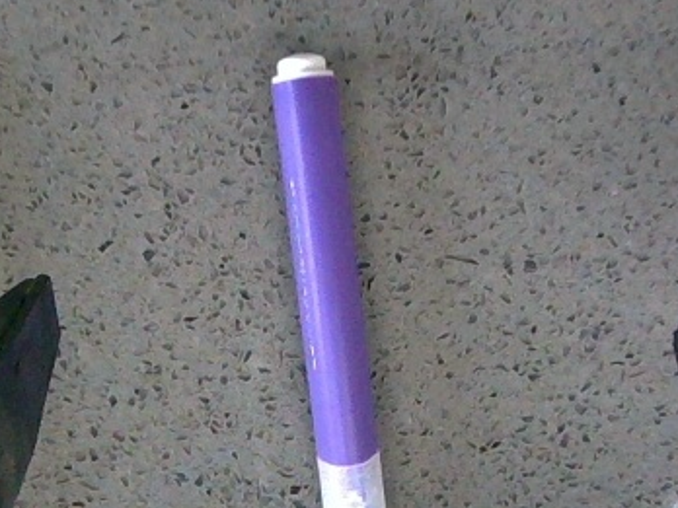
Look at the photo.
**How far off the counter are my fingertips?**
Approximately 9.1 cm

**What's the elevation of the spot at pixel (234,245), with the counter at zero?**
Approximately 0.0 cm

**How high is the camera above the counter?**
Approximately 19.3 cm

